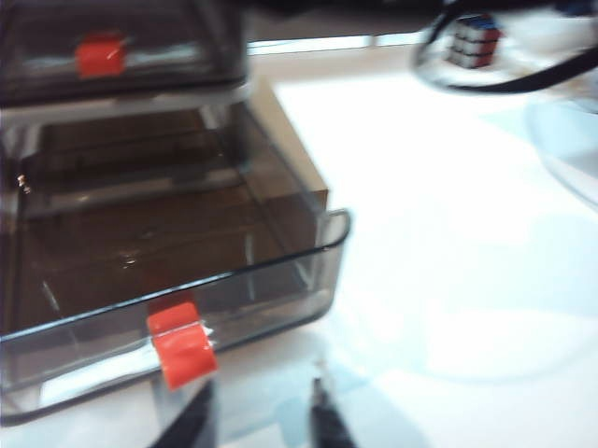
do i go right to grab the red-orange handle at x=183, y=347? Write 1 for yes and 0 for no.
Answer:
0
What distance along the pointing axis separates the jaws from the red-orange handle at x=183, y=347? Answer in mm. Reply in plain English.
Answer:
Counting only the direction the gripper points, the red-orange handle at x=183, y=347 is ahead of the jaw tips by 27 mm.
